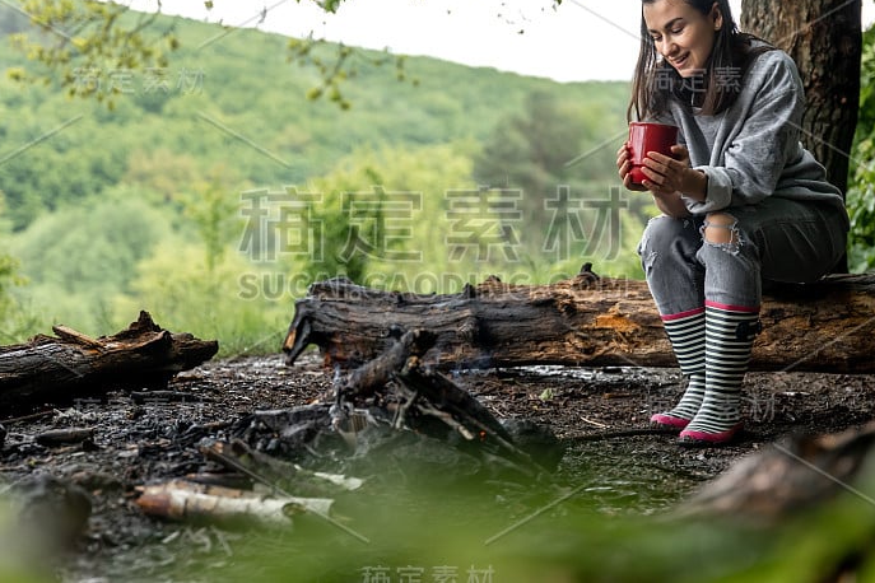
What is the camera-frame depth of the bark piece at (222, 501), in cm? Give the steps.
Edge pixels: (139, 491), (328, 514)
Actual size across the line of sight ≈ 36.7 cm
Size in the image = √((328 − 139)² + (514 − 491)²) = 190 px
Focal length ≈ 880 px
Distance = focal length × actual size / size in the image = 880 × 36.7 / 190 = 170.0 cm
